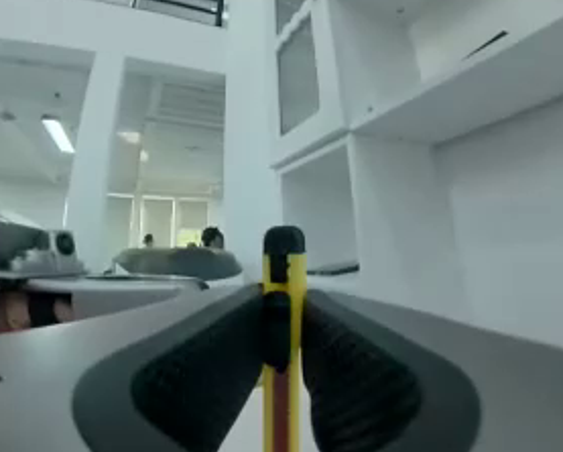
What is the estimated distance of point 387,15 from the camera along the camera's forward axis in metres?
0.53

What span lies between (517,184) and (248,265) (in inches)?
48.95

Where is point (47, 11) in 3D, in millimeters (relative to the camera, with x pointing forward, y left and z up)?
(1416, 1608, 1290)

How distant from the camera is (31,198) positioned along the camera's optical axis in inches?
192.16

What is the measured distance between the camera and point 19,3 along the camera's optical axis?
1.33 meters

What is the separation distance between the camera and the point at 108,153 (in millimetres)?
1642

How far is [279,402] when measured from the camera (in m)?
0.12

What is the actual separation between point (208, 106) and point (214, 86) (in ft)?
1.76

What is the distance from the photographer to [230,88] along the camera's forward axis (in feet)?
6.06

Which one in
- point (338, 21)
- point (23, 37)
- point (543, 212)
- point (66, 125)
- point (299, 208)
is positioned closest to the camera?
point (543, 212)

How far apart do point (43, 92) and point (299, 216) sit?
10.002ft

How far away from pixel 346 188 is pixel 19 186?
6400 millimetres

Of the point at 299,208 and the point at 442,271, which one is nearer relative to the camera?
the point at 442,271

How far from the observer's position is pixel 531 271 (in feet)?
1.38

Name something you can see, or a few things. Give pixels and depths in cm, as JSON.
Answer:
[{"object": "yellow utility knife", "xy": [279, 408], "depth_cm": 12.4}]

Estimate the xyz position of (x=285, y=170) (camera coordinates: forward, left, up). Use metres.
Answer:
(0.667, -0.009, 0.121)

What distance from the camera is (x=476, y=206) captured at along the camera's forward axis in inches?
19.74

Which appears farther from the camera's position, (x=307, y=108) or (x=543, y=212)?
(x=307, y=108)
